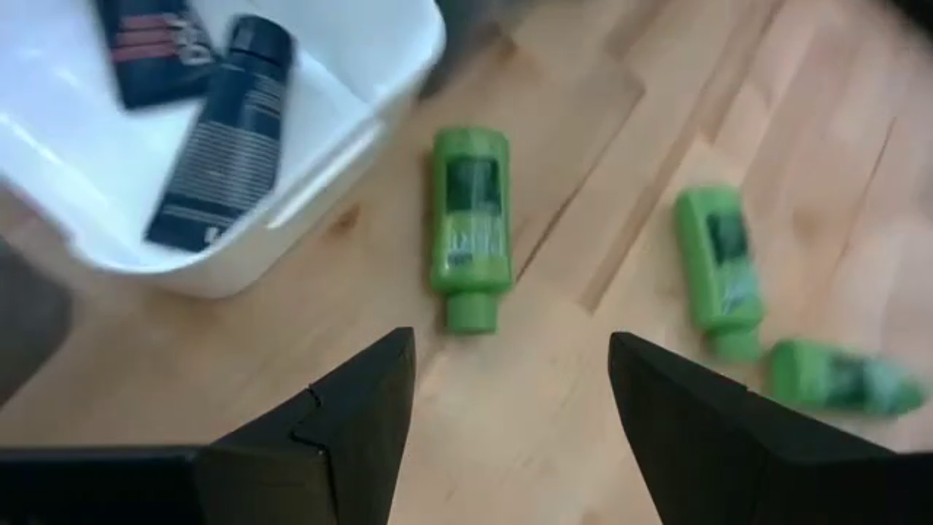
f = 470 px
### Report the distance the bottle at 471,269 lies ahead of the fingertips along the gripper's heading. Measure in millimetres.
About 101 millimetres

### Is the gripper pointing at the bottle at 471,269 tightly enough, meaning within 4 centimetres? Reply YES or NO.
YES

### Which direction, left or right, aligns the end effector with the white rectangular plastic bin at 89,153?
Left

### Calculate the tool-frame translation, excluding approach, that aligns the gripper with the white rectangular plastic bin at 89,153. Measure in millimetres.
Left by 170 millimetres, up by 33 millimetres

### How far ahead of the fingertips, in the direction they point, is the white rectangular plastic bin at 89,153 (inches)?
About 4 inches

